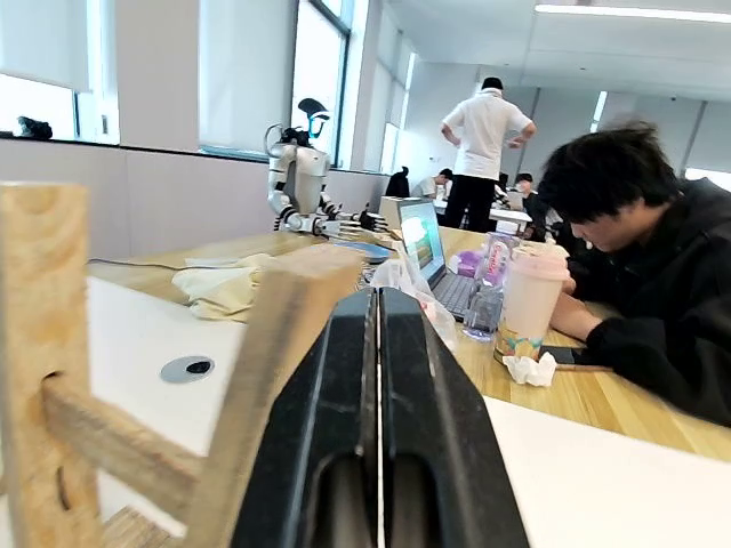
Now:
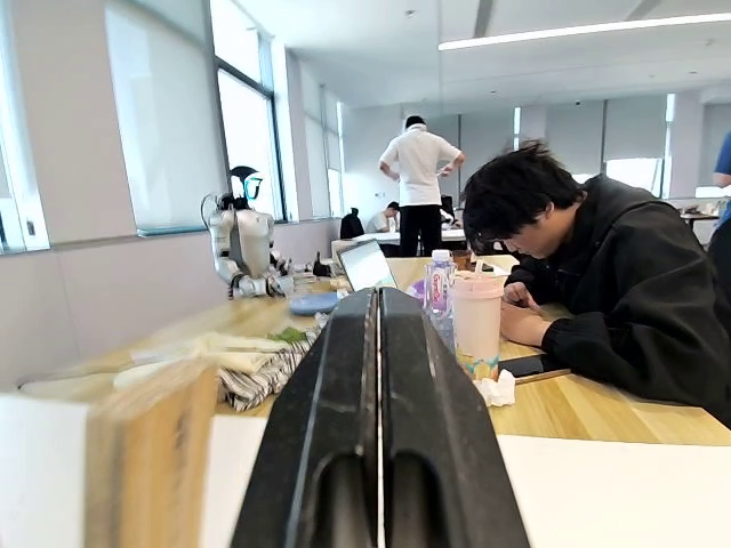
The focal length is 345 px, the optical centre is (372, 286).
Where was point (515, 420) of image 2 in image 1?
[550, 403]
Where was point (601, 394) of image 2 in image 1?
[642, 398]
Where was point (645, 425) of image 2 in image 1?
[684, 436]
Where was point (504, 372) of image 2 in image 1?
[547, 355]
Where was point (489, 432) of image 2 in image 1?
on the gripper
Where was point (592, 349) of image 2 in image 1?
[644, 353]
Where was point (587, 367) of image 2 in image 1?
[634, 369]
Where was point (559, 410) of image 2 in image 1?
[596, 403]
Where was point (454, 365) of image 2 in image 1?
on the gripper
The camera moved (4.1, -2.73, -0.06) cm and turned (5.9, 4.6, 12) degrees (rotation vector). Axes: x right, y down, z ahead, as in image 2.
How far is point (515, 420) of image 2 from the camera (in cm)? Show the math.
In image 1: (550, 403)
Lens distortion: small
Without the rotation = (550, 403) rotated by (-5.9, -4.6, -12) degrees = (545, 401)
Shift in x = 545 - 515 = 30 px
Pixels from centre = 545 - 372 = 173 px
Depth = (focal length * move right - pixels from centre * move ahead) / shift = (345 * 4.1 - 173 * (-0.06)) / 30 = (1414.5 - (-10.38)) / 30 = 1424.88 / 30 = 47.5 cm
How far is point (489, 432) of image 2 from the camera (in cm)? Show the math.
In image 1: it moves with the camera, so can't triangulate
Depth: about 5.8 cm
